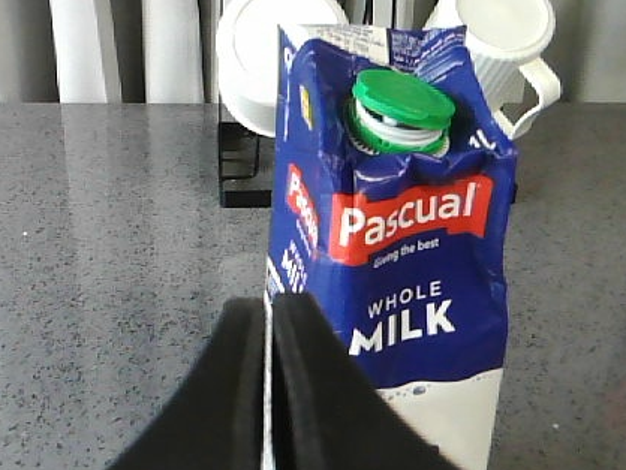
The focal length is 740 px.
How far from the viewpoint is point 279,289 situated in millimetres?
273

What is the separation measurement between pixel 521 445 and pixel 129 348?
20.2cm

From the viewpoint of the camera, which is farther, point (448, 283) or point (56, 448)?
point (56, 448)

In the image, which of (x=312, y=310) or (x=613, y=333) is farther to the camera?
(x=613, y=333)

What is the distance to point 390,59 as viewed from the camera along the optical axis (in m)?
0.239

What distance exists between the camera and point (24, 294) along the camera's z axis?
1.434ft

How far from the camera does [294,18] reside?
446 mm

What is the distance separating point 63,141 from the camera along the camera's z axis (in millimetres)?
611

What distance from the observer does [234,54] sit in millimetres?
445

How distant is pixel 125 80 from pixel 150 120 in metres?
0.069

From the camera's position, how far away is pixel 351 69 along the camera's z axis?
0.227m

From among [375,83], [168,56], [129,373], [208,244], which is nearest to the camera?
[375,83]

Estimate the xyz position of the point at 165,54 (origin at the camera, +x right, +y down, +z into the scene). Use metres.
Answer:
(-0.137, -0.167, 0.670)

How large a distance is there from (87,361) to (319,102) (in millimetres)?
243

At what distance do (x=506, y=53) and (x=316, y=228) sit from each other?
293 mm

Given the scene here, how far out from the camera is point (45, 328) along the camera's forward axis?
41.1cm

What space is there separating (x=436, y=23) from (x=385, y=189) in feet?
1.032

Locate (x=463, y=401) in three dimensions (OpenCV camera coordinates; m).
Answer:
(0.046, 0.051, 0.239)

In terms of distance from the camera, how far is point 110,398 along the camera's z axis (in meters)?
0.370

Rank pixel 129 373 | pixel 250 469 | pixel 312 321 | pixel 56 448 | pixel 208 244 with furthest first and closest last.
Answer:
pixel 208 244
pixel 129 373
pixel 56 448
pixel 312 321
pixel 250 469

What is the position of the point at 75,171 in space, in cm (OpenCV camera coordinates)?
(-18.6, -5.0, 57.0)

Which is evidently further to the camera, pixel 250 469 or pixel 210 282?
pixel 210 282

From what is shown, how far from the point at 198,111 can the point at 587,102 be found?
389mm
